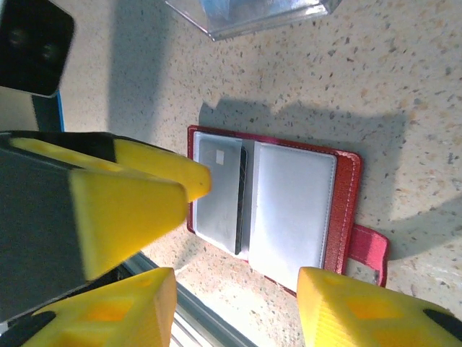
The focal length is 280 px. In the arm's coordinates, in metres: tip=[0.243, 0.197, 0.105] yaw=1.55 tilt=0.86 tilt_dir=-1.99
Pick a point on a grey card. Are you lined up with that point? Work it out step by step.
Grey card: pixel (220, 189)
Where the gripper would land, going straight down: (360, 219)
Error right in the picture ≈ -0.107 m
Error up in the picture ≈ 0.003 m
Picture right, in the arm's axes = (cos(yaw), sin(yaw)) = (cos(1.55), sin(1.55)) = (0.021, 1.000)
Picture up, in the arm's axes = (-sin(yaw), cos(yaw)) = (-1.000, 0.021)
Move = error right · picture right + error up · picture up = -0.107 · (0.021, 1.000) + 0.003 · (-1.000, 0.021) = (-0.005, -0.107) m
Target = tip + move = (0.243, 0.197) + (-0.005, -0.107) = (0.238, 0.090) m
Length of the move = √((-0.005)² + (-0.107)²) = 0.107 m
Lined up (within 0.02 m)? 0.107 ≥ 0.02, so no
